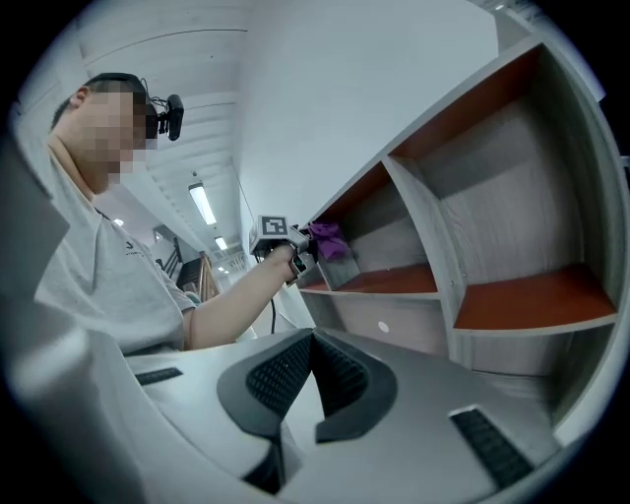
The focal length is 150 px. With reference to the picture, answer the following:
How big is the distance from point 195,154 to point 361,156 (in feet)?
6.228

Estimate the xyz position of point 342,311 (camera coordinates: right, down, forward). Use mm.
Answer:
(126, 291, 677)

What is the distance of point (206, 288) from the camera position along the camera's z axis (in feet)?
8.455

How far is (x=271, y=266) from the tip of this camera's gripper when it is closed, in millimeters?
211

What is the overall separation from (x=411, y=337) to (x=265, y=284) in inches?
18.01

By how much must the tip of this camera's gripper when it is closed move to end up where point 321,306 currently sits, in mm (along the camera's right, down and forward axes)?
(35, 222, 598)

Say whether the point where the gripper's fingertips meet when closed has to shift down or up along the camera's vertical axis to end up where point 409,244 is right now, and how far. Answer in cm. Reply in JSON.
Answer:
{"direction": "up", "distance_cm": 6.8}

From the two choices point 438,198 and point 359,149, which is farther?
point 359,149

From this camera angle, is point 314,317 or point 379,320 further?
point 314,317

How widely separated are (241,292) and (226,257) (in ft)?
16.532

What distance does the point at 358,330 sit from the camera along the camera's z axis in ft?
2.015

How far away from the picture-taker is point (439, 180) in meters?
0.209

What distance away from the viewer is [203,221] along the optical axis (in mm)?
2573

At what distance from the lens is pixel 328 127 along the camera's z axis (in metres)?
0.370

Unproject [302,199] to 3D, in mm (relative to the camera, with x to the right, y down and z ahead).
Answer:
(-58, -229, 636)

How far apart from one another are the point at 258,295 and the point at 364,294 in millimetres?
221

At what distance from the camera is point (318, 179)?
1.652 feet

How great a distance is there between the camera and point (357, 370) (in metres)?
0.064

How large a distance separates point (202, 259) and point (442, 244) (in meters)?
4.346

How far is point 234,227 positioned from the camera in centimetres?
353.7

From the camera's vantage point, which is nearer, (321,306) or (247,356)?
(247,356)

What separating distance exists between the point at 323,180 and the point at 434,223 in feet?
1.297

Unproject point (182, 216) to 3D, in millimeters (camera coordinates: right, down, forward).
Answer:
(-2329, -609, 2050)

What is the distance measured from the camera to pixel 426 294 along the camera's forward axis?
18.5 centimetres

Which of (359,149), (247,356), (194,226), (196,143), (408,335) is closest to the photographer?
(247,356)

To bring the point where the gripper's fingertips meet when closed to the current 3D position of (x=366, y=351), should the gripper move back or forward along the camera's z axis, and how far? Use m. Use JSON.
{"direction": "back", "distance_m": 0.032}

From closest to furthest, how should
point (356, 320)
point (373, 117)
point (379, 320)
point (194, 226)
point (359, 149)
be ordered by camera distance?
point (373, 117) → point (359, 149) → point (379, 320) → point (356, 320) → point (194, 226)
